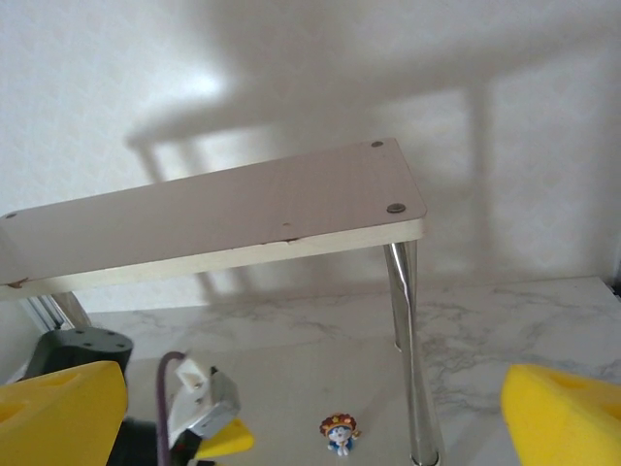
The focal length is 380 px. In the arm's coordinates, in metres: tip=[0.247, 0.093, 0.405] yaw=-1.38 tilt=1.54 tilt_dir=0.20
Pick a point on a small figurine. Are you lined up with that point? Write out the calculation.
Small figurine: pixel (337, 427)
Spot straight below the gripper: below the image
Gap right in the image ≈ -0.039 m
Gap up in the image ≈ 0.201 m
Image right, in the arm's axes = (cos(yaw), sin(yaw)) = (cos(-1.38), sin(-1.38)) = (0.190, -0.982)
Image up, in the arm's axes = (-sin(yaw), cos(yaw)) = (0.982, 0.190)
Move = gap right × image right + gap up × image up = -0.039 × (0.190, -0.982) + 0.201 × (0.982, 0.190) = (0.190, 0.076) m
Target = tip + move = (0.247, 0.093) + (0.190, 0.076) = (0.437, 0.169) m
Length of the move = √(0.190² + 0.076²) = 0.205 m
Lined up (within 0.02 m)? 0.205 ≥ 0.02, so no
